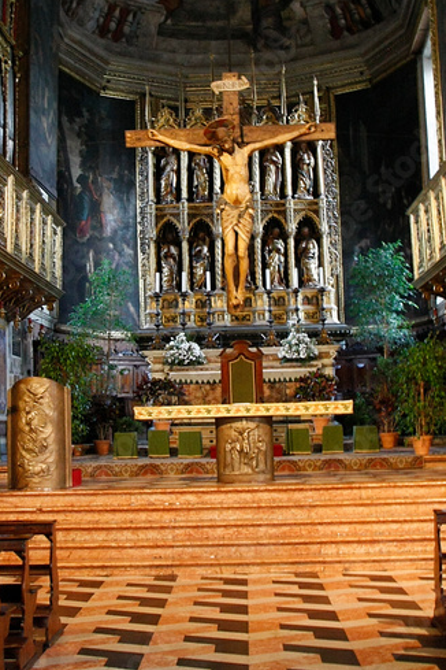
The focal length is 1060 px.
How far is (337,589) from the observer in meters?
9.63

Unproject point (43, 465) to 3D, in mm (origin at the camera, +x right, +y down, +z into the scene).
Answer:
(-2210, 1585, 13181)

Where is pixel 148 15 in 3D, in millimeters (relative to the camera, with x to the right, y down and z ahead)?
(-2095, -8963, 29342)

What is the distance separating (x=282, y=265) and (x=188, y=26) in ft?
24.7

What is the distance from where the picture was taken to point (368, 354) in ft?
89.6

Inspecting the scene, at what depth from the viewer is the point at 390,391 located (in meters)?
21.7

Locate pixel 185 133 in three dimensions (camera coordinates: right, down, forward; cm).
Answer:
(-65, -350, 1833)

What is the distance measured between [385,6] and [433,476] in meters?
16.8

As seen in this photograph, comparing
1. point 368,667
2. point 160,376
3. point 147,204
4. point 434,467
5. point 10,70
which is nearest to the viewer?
point 368,667

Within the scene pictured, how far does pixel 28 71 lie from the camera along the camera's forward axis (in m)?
20.8

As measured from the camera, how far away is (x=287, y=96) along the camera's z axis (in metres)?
29.4

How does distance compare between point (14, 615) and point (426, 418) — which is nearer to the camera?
point (14, 615)

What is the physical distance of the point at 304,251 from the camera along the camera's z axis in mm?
28707

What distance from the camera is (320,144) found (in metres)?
28.7

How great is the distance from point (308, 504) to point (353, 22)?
19280 millimetres

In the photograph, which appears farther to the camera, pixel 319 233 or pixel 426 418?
pixel 319 233

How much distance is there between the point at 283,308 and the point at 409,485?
15.1m

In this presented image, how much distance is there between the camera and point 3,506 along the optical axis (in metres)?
12.6

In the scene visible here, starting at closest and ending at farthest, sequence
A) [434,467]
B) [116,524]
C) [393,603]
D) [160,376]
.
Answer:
[393,603], [116,524], [434,467], [160,376]

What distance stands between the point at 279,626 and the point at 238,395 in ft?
32.5

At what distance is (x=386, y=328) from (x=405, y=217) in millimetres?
4133

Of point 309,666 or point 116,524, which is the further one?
point 116,524

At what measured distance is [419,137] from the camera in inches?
1041
